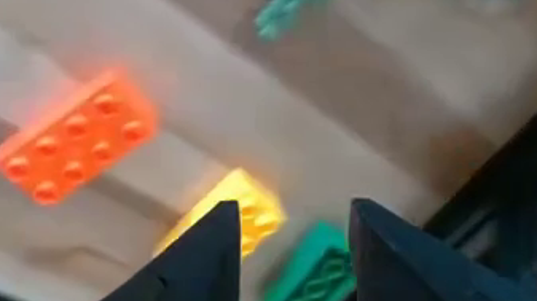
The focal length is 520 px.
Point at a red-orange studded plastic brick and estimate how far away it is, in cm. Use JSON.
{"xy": [53, 156], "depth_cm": 22.3}
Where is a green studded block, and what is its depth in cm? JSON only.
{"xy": [314, 284], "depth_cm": 29.0}
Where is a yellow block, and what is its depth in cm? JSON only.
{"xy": [262, 215], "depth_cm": 26.1}
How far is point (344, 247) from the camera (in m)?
0.279
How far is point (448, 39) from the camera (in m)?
0.256
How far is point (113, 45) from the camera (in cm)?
22.7
